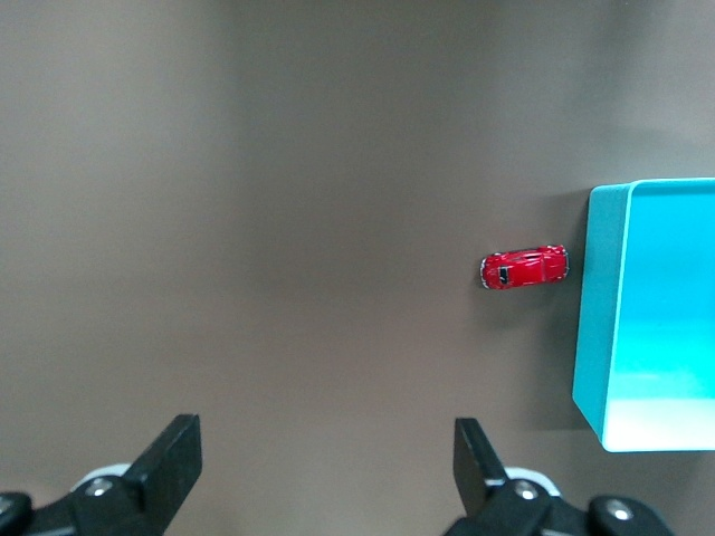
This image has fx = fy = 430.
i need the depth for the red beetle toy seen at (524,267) 483 mm.
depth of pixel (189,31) 447 mm.
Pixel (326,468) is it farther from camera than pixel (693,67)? Yep.
